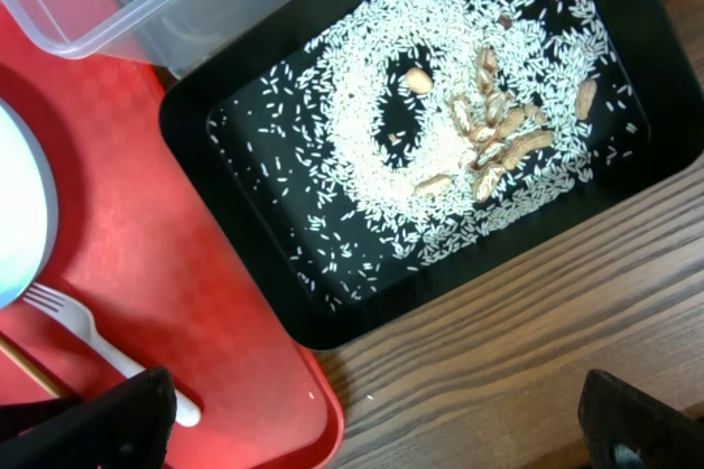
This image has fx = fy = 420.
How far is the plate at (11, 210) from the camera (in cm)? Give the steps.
Physical size ≈ 14.1 cm
Edges: (10, 108), (10, 302)
Size in pixels = 302 − 108 = 194 px
Distance = focal length × physical size ÷ size in pixels = 420 × 14.1 ÷ 194 = 30.5 cm
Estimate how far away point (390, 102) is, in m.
0.271
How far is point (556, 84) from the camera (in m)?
0.259
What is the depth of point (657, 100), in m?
0.246
